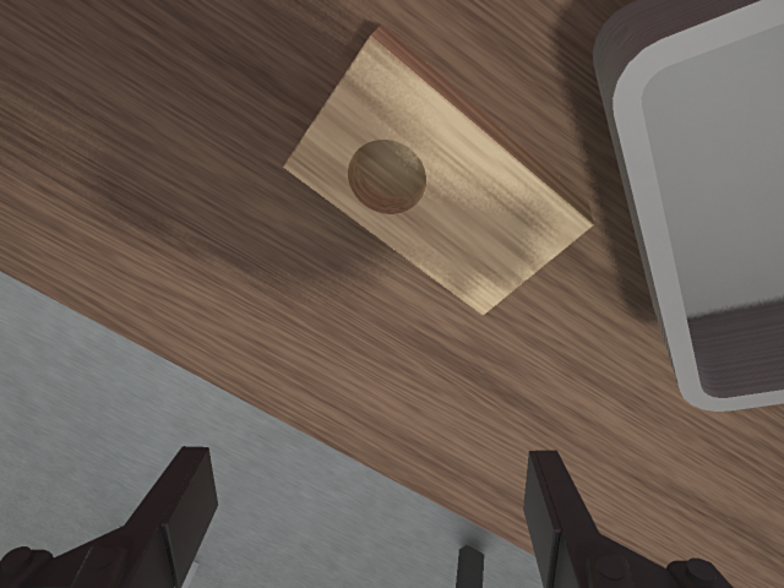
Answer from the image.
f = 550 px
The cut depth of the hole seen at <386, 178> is 0.014m.
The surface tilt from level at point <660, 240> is 0°.
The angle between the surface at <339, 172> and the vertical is 90°.
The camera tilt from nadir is 38°.
